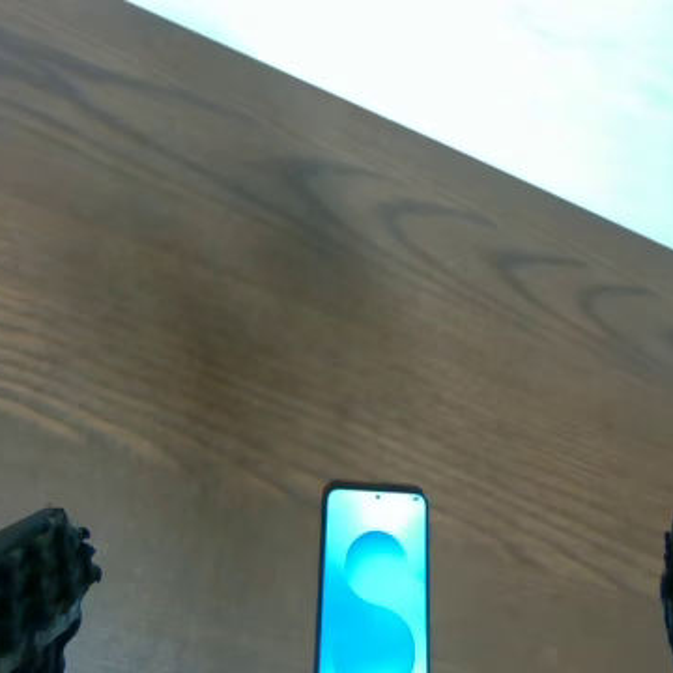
- Image vertical correction to aim the gripper at the phone @ [371, 627]: down
- hand lateral shift for the phone @ [371, 627]: left: 7 mm
- forward distance from the jaw tips along the gripper's axis to the phone @ [371, 627]: 194 mm
